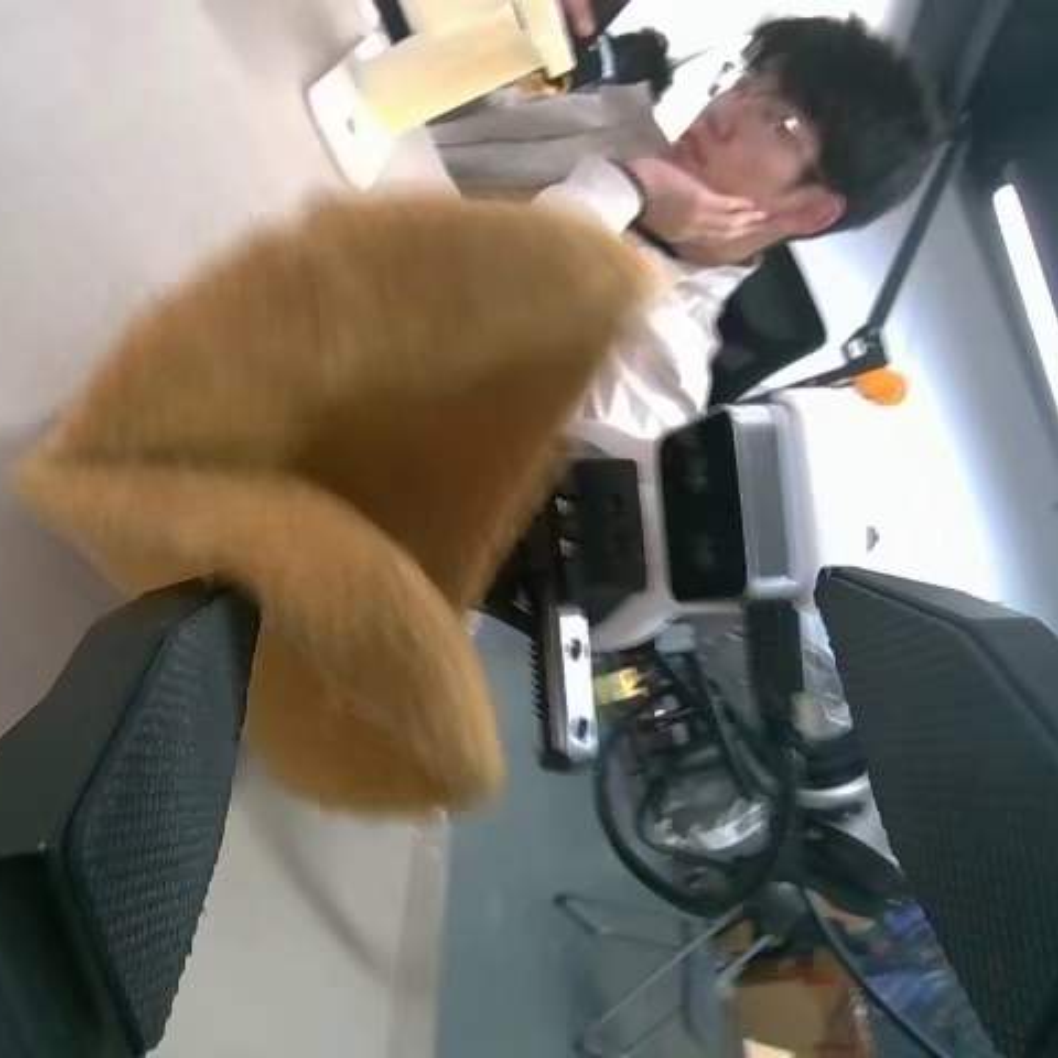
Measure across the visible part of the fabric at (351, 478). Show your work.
Physical size ≈ 6.6 cm
Opposite edges: (81, 397), (520, 530)
Size in the image = √((520 - 81)² + (530 - 397)²) = 459 px
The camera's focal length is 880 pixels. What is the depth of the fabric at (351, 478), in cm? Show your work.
Distance from the camera = focal length × physical size / size in the image = 880 × 6.6 / 459 = 12.7 cm
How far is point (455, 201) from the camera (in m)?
0.11
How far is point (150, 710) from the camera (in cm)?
6.9
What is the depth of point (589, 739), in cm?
20.9
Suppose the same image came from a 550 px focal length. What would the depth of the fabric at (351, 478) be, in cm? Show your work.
Distance from the camera = focal length × physical size / size in the image = 550 × 6.6 / 459 = 7.9 cm
